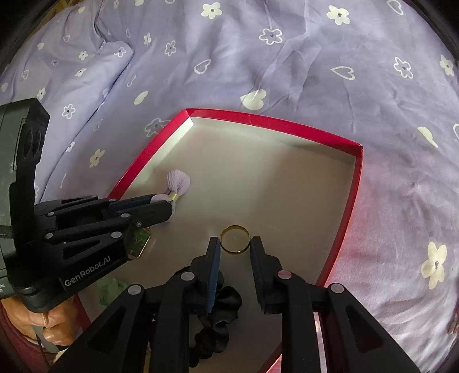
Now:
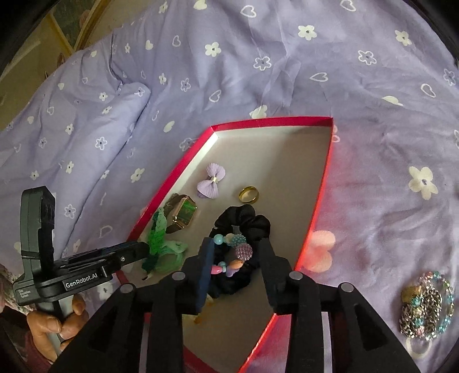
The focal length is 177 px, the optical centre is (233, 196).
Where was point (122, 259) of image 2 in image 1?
moved
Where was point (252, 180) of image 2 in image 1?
[227, 211]
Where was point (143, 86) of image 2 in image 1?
[125, 46]
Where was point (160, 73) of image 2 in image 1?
[145, 33]
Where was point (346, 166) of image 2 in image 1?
[360, 224]
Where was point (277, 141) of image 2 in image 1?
[273, 152]
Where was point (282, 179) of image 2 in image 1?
[270, 223]
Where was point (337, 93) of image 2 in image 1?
[365, 101]
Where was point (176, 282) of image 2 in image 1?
on the gripper
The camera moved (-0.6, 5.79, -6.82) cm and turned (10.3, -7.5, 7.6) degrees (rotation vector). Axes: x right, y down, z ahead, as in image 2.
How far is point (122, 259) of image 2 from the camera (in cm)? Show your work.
In image 1: it moved, so can't triangulate
Depth by eye: about 15.0 cm
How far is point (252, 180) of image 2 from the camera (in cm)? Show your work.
In image 1: (227, 211)
Lens distortion: small
Corrected for the turn = (227, 211) rotated by (-10.3, 7.5, -7.6) degrees = (255, 243)
Disparity in y = 243 - 180 = 63 px
Pixels from centre = 243 - 196 = 47 px
Depth = (focal length * move down - pixels from centre * move ahead) / disparity = (177 * 5.79 - 47 * (-6.82)) / 63 = (1024.83 - (-320.54)) / 63 = 1345.37 / 63 = 21.4 cm
